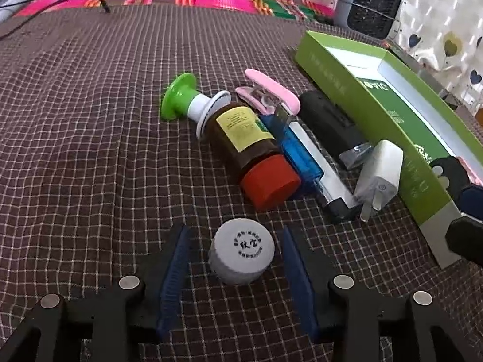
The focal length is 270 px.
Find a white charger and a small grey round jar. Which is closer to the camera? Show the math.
White charger: pixel (378, 180), depth: about 14.1 cm
Small grey round jar: pixel (242, 249), depth: about 10.9 cm
Depths: 10.9 < 14.1
Closer: small grey round jar
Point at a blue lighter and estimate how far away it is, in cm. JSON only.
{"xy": [294, 151], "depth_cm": 15.3}
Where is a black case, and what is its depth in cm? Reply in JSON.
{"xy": [327, 122], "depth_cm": 18.5}
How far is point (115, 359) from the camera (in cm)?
4.6
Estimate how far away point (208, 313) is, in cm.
10.4
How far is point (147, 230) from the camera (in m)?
0.124
